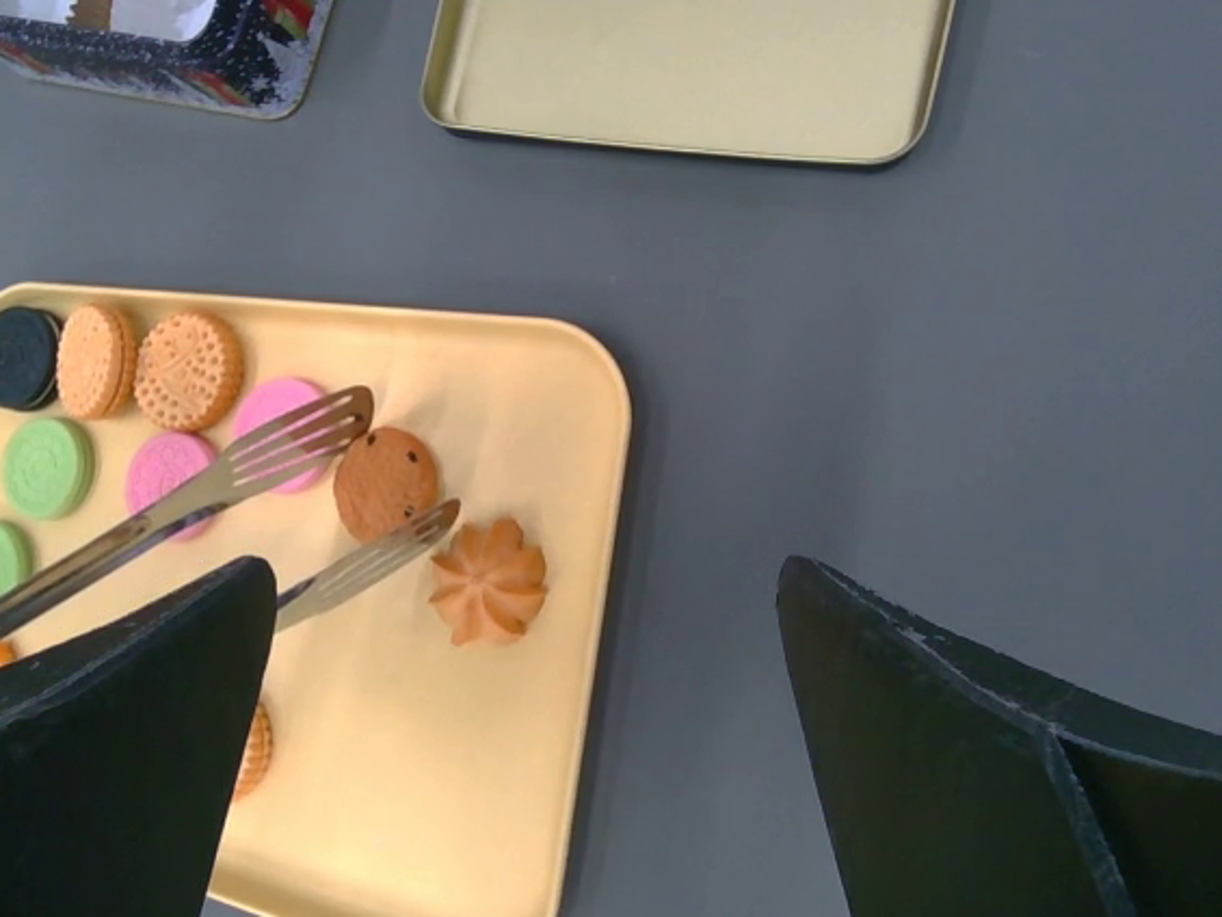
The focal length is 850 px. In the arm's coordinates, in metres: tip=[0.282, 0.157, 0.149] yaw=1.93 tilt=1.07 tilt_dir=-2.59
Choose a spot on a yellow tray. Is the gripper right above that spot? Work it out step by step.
Yellow tray: at (403, 833)
Where the gripper would land: (666, 590)
Gap right in the picture ≈ -0.094 m
Gap up in the picture ≈ -0.084 m
Picture right, in the arm's axes = (cos(yaw), sin(yaw)) = (cos(1.93), sin(1.93)) = (-0.352, 0.936)
Picture up, in the arm's axes = (-sin(yaw), cos(yaw)) = (-0.936, -0.352)
Move = gap right × picture right + gap up × picture up = -0.094 × (-0.352, 0.936) + (-0.084) × (-0.936, -0.352) = (0.112, -0.058) m
Target = tip + move = (0.282, 0.157) + (0.112, -0.058) = (0.394, 0.099) m
Distance to move = √(0.112² + (-0.058)²) = 0.126 m
Lined up (within 0.02 m)? 0.126 ≥ 0.02, so no
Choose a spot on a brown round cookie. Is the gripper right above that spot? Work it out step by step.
Brown round cookie: at (388, 474)
Where the gripper would land: (666, 590)
Gap right in the picture ≈ -0.097 m
Gap up in the picture ≈ 0.041 m
Picture right, in the arm's axes = (cos(yaw), sin(yaw)) = (cos(1.93), sin(1.93)) = (-0.352, 0.936)
Picture up, in the arm's axes = (-sin(yaw), cos(yaw)) = (-0.936, -0.352)
Move = gap right × picture right + gap up × picture up = -0.097 × (-0.352, 0.936) + 0.041 × (-0.936, -0.352) = (-0.004, -0.105) m
Target = tip + move = (0.282, 0.157) + (-0.004, -0.105) = (0.278, 0.052) m
Distance to move = √((-0.004)² + (-0.105)²) = 0.105 m
Lined up (within 0.02 m)? 0.105 ≥ 0.02, so no
